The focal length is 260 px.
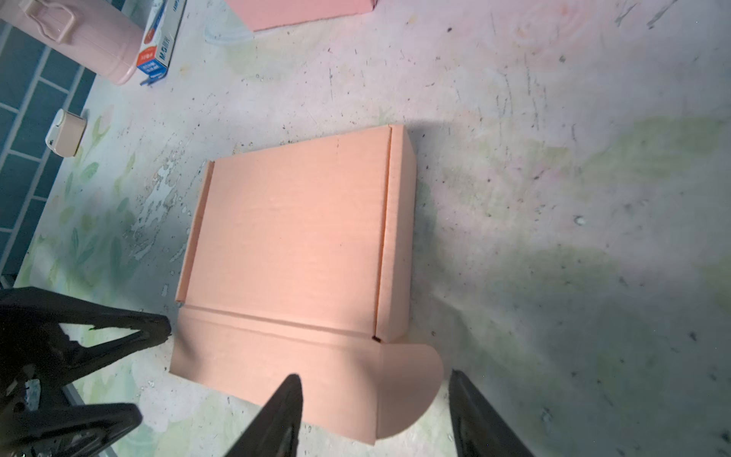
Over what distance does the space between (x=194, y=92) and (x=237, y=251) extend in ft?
0.817

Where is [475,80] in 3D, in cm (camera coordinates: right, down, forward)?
(6.6, -9.4, 16.4)

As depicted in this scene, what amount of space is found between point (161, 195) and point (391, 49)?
285 mm

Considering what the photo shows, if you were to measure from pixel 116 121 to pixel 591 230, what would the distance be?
566mm

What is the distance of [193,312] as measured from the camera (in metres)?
0.168

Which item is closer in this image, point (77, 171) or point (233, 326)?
point (233, 326)

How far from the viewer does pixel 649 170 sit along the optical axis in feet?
0.399

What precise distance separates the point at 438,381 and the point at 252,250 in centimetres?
12.5

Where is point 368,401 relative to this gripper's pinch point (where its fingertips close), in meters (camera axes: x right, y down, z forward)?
(0.000, 0.015, 0.017)

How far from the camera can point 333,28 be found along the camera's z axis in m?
0.225

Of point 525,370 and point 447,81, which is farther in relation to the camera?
point 447,81

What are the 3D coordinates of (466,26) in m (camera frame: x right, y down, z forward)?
(0.064, -0.134, 0.173)

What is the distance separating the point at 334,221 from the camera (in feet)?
0.450

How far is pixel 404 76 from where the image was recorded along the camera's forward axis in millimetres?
186

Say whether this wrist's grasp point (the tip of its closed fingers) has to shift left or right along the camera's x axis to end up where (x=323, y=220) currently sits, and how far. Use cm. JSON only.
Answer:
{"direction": "left", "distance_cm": 2.5}

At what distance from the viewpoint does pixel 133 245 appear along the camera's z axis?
11.63 inches

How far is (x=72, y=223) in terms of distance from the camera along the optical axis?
0.374m

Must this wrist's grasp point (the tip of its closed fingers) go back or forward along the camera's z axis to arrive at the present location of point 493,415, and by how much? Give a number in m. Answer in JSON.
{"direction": "back", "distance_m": 0.022}

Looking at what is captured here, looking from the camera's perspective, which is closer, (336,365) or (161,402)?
(336,365)

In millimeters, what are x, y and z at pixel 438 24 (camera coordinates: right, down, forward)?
(47, -143, 183)

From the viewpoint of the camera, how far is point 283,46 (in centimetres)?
25.0

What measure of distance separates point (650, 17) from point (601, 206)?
9.6 cm

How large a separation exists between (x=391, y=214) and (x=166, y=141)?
12.96 inches

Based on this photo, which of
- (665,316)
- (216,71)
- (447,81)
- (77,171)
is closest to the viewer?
(665,316)

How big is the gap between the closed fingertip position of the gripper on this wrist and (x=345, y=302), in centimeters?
4.0

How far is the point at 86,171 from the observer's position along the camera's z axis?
388 mm

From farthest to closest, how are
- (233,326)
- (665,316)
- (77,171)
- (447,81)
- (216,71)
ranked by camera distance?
(77,171)
(216,71)
(447,81)
(233,326)
(665,316)
